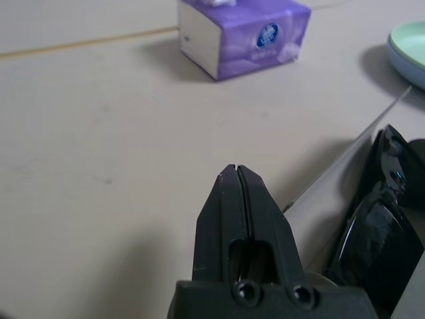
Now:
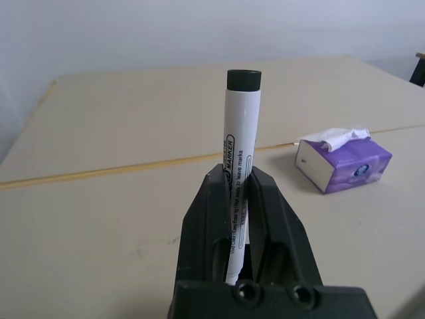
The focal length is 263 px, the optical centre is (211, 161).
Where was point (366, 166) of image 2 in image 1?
[273, 28]
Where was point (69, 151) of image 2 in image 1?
out of view
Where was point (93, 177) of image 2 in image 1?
out of view
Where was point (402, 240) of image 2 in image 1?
[324, 129]
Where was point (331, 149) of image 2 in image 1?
[217, 2]
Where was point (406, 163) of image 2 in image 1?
[333, 39]
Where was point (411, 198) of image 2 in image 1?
[338, 76]
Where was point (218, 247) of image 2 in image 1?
on the gripper
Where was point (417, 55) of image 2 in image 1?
out of view
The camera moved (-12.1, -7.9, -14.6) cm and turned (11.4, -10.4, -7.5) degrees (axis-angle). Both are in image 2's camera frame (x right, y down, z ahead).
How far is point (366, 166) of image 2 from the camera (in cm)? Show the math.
Match in image 1: (273, 28)
Lens distortion: small
Corrected for the turn = (273, 28) rotated by (-11.4, 10.4, 7.5) degrees = (333, 94)
Parallax in y = 94 - 166 = -72 px
Pixels from centre = 94 - 161 = -67 px
Depth = (focal length × move down - pixels from centre × move ahead) / parallax = (263 × (-7.9) - (-67) × (-14.6)) / (-72) = (-2077.7 - 978.2) / (-72) = -3055.9 / (-72) = 42.4 cm
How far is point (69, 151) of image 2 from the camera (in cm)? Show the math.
Match in image 1: out of view, so can't triangulate
Depth by eye ≈ 52.9 cm
